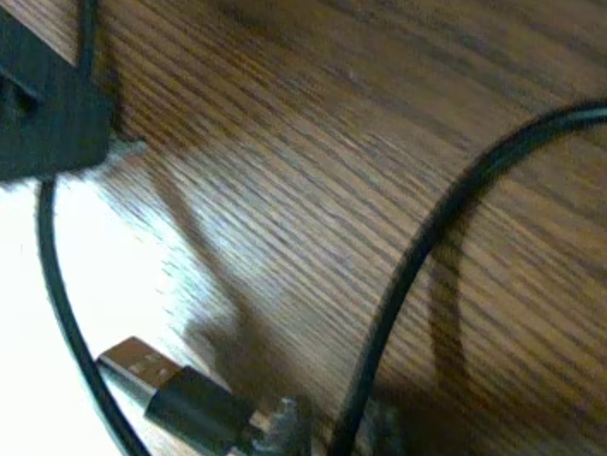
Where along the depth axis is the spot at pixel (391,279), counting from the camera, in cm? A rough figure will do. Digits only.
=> 9
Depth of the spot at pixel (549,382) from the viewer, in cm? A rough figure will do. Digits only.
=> 8
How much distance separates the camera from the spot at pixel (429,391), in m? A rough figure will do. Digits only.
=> 0.09
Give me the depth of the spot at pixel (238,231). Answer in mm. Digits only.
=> 107
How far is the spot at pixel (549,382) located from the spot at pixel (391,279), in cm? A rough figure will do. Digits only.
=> 3
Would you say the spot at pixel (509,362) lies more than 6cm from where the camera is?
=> yep
